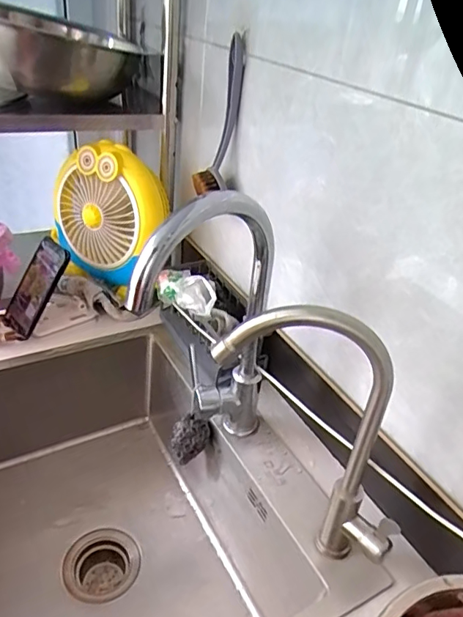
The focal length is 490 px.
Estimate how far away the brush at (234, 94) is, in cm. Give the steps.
Edges: (236, 31), (206, 194)
True size across the view ~ 24.5 cm
Apparent size = sqrt((236 - 206)**2 + (194 - 31)**2) = 166 px
Distance from the camera = focal length * true size / apparent size = 490 * 24.5 / 166 = 72.3 cm
